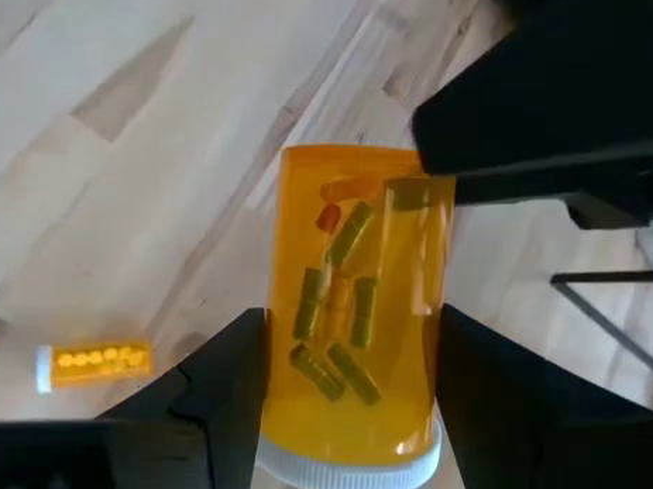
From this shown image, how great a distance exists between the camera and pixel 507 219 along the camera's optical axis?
43.2cm

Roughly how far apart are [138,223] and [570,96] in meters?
0.274

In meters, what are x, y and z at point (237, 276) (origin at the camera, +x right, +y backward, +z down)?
(-0.063, -0.319, 0.023)

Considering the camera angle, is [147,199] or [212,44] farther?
[212,44]

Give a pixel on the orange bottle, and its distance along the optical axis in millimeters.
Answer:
(361, 324), 91 millimeters

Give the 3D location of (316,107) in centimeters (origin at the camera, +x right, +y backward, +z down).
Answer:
(-0.8, -35.8, -10.7)

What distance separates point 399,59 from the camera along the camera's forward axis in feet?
1.303

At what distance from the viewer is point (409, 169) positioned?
0.093 meters

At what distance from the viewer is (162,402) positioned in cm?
6.1

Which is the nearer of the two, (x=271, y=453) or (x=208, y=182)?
(x=271, y=453)

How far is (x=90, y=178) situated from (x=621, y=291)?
509mm

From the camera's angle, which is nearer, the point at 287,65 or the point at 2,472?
the point at 2,472

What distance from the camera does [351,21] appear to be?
1.248ft

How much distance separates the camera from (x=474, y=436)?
0.081m

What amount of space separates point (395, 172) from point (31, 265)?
26.0 centimetres

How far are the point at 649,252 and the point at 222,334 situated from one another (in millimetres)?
563

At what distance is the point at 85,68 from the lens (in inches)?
11.38

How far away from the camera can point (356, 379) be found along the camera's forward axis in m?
0.091
